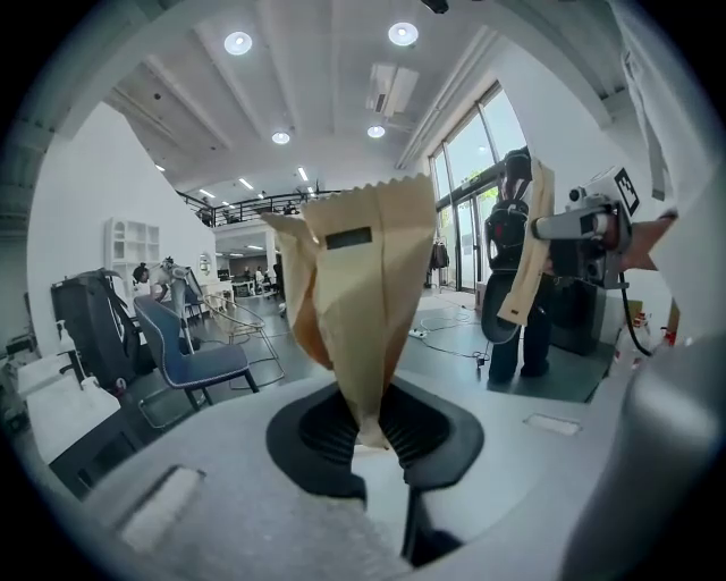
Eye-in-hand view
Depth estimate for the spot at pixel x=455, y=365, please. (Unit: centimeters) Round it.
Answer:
126 centimeters from the camera.
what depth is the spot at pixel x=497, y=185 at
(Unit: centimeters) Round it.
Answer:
That's 257 centimeters.
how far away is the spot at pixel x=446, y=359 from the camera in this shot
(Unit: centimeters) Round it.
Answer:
I'd say 138 centimeters.
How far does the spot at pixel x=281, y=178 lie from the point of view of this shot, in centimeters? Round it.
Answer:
Estimated at 638 centimeters.
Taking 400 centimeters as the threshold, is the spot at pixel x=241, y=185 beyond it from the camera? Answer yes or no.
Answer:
yes
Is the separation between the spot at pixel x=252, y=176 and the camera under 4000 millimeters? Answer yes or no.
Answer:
no
